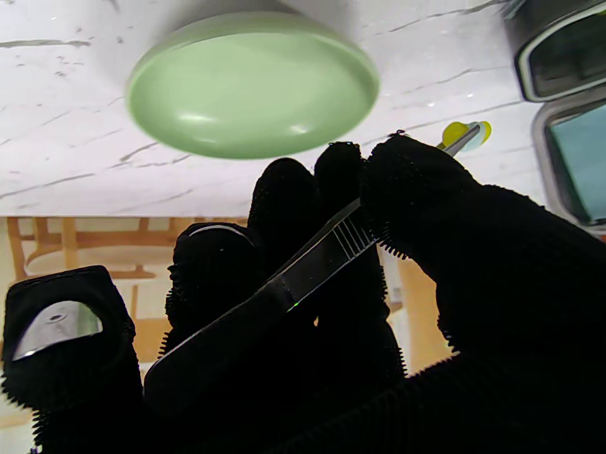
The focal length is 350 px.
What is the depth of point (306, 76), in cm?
14.1
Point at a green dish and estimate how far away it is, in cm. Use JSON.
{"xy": [252, 87], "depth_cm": 14.7}
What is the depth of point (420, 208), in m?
0.07
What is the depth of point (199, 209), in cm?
35.2
